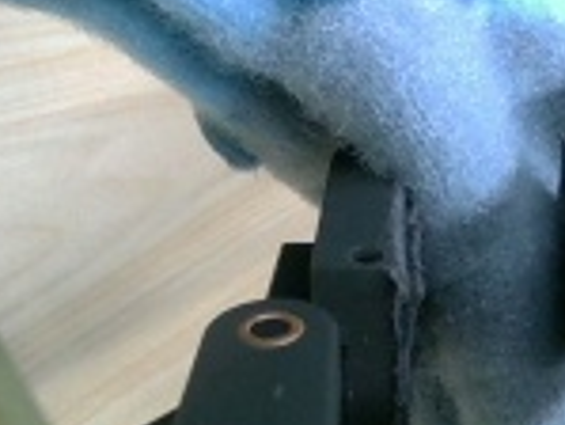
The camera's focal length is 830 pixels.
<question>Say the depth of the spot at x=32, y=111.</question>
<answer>25.8 cm.</answer>
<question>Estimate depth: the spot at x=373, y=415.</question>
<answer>7.5 cm.</answer>
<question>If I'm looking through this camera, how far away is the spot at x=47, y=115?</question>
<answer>26.0 cm.</answer>
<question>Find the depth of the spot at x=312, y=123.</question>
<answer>9.2 cm.</answer>
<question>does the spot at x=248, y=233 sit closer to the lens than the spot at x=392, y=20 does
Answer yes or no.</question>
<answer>No.</answer>
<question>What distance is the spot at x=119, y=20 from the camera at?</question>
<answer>8.8 cm.</answer>
